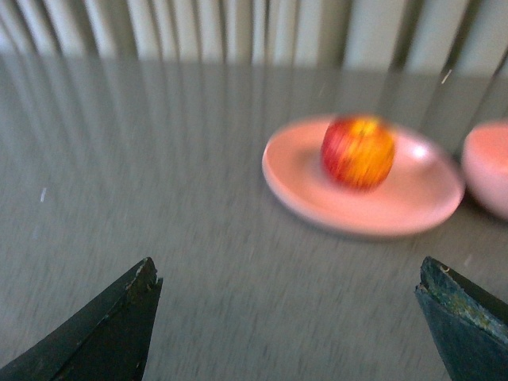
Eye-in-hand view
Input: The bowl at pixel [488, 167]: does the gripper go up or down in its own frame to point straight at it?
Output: down
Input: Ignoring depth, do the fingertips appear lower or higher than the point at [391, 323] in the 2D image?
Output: higher
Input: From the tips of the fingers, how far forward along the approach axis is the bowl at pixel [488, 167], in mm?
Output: 172 millimetres
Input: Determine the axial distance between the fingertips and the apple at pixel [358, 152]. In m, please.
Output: 0.189 metres
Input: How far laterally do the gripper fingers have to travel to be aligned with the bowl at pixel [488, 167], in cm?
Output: right 19.7 centimetres
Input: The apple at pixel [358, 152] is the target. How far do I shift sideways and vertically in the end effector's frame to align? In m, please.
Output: right 0.086 metres; down 0.040 metres
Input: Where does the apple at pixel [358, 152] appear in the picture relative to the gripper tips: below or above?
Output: above
